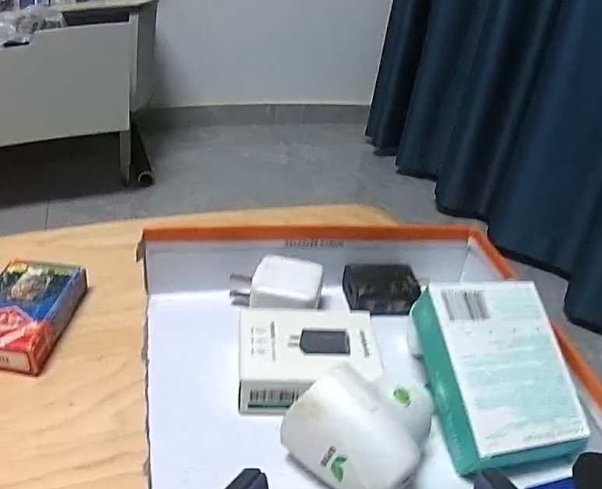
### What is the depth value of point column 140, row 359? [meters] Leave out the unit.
0.318

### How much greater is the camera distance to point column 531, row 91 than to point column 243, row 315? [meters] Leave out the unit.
0.847

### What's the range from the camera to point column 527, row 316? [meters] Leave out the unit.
0.297

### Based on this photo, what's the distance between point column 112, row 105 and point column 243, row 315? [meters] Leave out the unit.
0.932

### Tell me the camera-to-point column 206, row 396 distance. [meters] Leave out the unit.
0.296

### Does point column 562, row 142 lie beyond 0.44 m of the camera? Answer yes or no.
yes

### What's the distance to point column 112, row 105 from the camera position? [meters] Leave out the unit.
1.116

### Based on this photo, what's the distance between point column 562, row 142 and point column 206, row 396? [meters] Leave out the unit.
1.000

